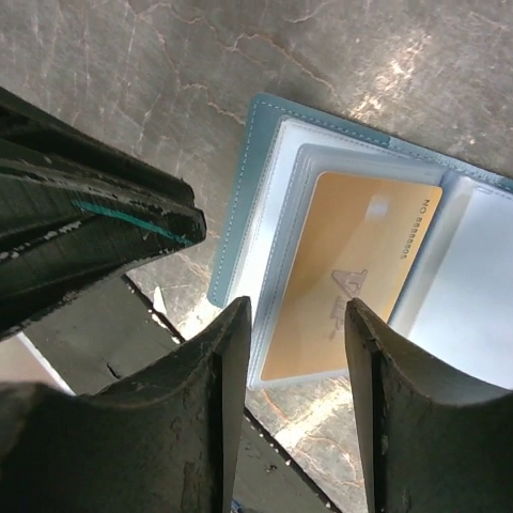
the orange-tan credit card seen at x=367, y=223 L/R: right
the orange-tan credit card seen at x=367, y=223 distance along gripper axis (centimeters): 1.2
